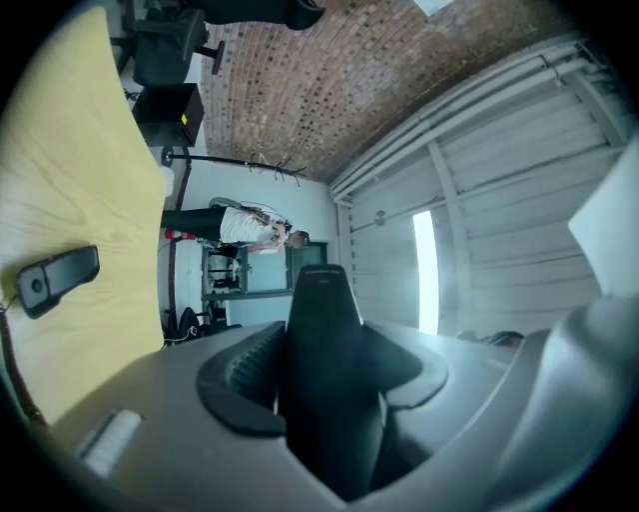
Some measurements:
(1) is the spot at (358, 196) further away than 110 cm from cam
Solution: yes
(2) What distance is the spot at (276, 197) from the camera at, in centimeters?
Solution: 239.2 cm
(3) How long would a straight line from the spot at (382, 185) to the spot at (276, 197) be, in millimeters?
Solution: 1743 mm
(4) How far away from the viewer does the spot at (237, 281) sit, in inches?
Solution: 87.4 in
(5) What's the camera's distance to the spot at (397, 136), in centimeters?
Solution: 142.5 cm
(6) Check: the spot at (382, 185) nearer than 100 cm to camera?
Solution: no
